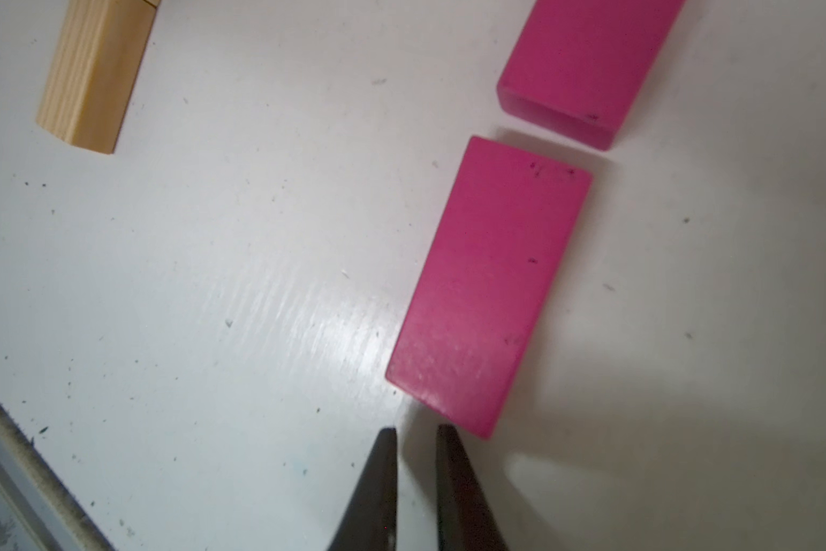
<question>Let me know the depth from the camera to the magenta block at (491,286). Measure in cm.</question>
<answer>approx. 8.4 centimeters</answer>
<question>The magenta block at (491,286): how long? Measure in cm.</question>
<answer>approx. 6.2 centimeters</answer>
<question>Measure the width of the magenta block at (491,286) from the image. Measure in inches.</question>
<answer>approx. 1.1 inches</answer>
